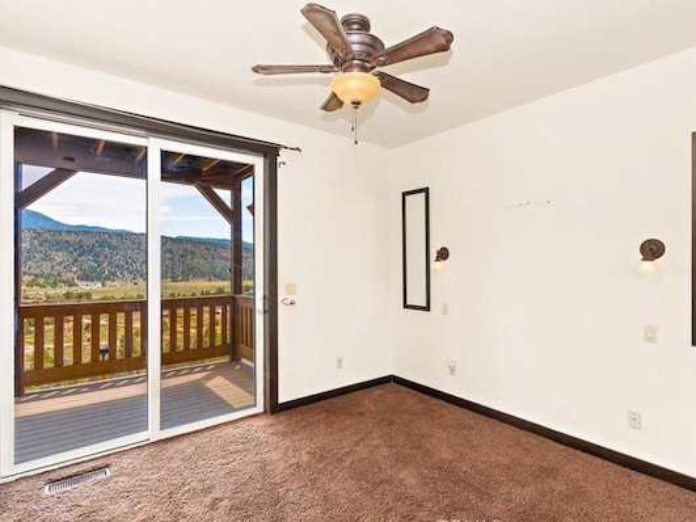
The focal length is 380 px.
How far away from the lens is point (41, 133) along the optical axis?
2723 millimetres

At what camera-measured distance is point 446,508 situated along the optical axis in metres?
2.18

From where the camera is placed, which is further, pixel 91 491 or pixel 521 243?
pixel 521 243

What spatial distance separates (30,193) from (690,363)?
441 centimetres

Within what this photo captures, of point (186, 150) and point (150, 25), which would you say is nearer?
point (150, 25)

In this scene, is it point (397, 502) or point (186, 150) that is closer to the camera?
point (397, 502)

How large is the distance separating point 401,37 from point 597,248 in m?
1.97

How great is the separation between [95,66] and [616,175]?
365 centimetres

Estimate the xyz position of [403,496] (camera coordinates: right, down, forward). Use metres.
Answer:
(0.33, 1.41, 2.30)

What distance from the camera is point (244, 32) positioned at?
2.24m

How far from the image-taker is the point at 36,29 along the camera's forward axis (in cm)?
228

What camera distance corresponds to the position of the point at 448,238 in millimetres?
3809

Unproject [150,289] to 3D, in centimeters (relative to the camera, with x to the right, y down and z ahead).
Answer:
(-150, 21, 302)

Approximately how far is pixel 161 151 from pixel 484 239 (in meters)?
2.82

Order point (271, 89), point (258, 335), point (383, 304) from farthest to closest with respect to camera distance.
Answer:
1. point (383, 304)
2. point (258, 335)
3. point (271, 89)

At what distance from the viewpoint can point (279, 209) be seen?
364cm

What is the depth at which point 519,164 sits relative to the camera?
3.18 meters

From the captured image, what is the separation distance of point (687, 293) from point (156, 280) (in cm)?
365

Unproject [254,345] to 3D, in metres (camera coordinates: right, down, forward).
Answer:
(-0.86, 0.79, 3.64)

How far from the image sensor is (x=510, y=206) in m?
3.26

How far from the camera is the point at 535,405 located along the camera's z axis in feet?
10.1

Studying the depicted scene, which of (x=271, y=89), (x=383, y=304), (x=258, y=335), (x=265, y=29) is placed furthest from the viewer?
(x=383, y=304)

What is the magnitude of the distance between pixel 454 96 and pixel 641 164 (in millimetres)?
1401
